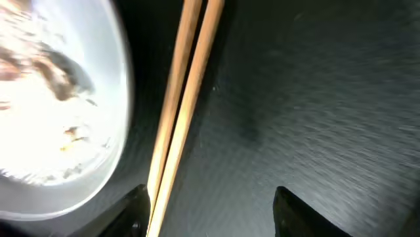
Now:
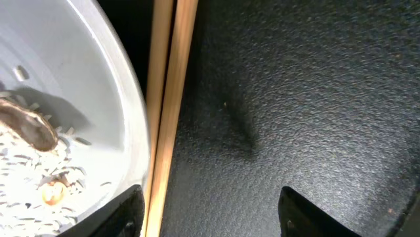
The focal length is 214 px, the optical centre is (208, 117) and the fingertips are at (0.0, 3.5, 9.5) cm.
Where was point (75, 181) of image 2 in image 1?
[82, 137]
